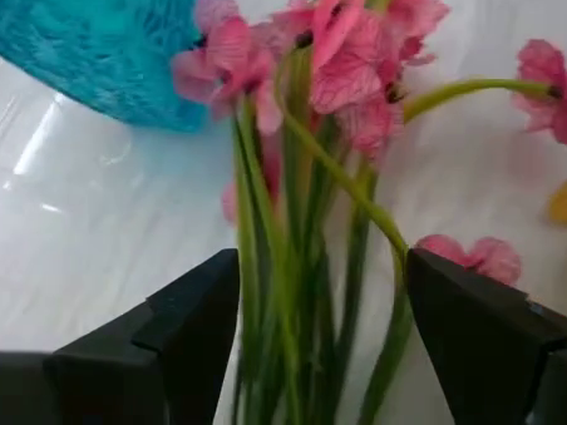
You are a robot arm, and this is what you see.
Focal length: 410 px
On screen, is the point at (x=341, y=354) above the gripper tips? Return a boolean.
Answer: False
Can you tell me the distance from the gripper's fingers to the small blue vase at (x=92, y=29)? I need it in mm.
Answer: ~94mm
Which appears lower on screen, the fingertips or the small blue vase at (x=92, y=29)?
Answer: The fingertips
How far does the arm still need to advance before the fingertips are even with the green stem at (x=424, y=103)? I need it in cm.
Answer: ~6.5cm
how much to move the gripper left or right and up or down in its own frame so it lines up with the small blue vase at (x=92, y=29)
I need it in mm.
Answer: Left by 65mm; up by 63mm
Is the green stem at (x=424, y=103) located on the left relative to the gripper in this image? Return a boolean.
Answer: False
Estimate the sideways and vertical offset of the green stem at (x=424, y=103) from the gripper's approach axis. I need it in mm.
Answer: Right by 43mm; up by 38mm
